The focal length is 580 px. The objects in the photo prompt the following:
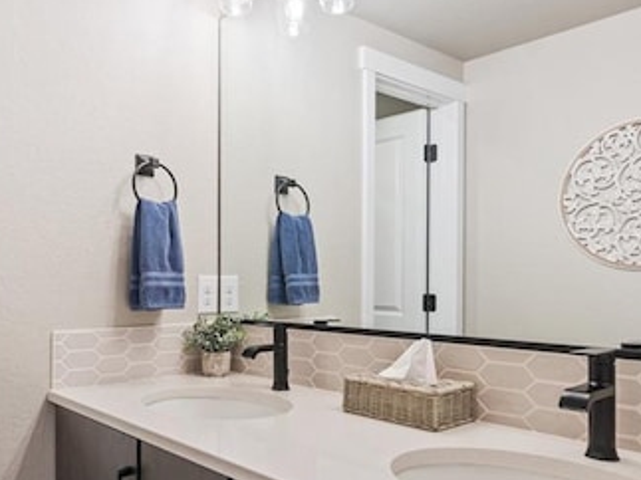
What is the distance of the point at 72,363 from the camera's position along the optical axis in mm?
1556

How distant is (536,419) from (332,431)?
0.40 metres

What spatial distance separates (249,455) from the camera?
3.24 ft

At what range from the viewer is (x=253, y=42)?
198 centimetres

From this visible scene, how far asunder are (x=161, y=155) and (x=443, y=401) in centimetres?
113

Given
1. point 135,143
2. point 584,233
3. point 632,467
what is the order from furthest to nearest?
point 135,143 → point 584,233 → point 632,467

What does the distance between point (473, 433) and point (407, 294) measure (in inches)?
15.5

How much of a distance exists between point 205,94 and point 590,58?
1.17 m

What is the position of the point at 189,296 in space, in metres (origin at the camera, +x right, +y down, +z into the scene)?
(-0.43, 0.19, 1.86)

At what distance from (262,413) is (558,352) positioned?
0.74 m

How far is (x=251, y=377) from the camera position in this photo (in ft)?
5.83

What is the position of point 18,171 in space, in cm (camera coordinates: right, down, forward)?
(-81, -18, 148)

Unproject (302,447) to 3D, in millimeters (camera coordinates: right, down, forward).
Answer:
(-37, 384, 1057)

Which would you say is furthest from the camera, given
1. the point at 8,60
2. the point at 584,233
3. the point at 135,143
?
the point at 135,143

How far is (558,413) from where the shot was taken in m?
1.18

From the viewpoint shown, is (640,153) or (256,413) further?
(256,413)

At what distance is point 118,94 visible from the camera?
5.61 feet

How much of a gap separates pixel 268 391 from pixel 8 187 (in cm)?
89

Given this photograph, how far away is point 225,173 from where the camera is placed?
1.96 m

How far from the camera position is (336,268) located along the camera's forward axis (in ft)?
5.57

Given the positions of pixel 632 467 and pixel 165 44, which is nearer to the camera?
pixel 632 467

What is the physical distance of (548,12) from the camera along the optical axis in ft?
4.22
